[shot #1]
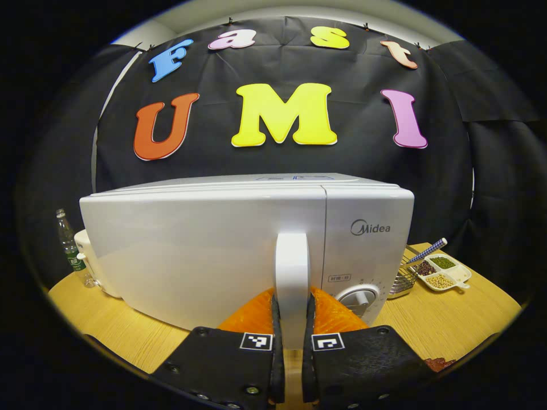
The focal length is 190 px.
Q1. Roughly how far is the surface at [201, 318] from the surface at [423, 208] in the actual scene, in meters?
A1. 0.76

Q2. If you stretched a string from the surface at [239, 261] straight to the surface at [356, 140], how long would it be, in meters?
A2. 0.60

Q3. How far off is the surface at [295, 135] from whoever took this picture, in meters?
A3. 0.56

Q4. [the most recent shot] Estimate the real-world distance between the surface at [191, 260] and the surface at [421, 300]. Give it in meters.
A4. 0.37

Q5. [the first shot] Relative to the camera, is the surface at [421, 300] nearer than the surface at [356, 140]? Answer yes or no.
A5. Yes.

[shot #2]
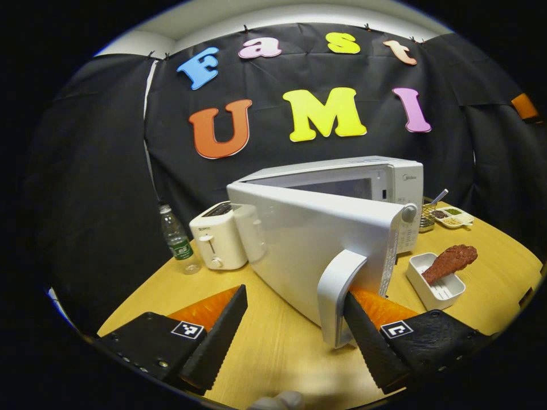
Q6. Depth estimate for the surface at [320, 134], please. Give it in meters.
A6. 0.72

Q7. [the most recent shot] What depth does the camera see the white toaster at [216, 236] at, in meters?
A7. 0.42

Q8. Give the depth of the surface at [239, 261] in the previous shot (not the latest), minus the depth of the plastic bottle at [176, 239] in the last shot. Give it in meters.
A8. -0.29

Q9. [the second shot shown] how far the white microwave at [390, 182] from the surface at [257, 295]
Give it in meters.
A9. 0.38

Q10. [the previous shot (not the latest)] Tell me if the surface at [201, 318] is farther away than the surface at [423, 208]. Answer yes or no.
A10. No.

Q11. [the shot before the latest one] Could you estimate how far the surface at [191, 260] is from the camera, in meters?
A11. 0.13

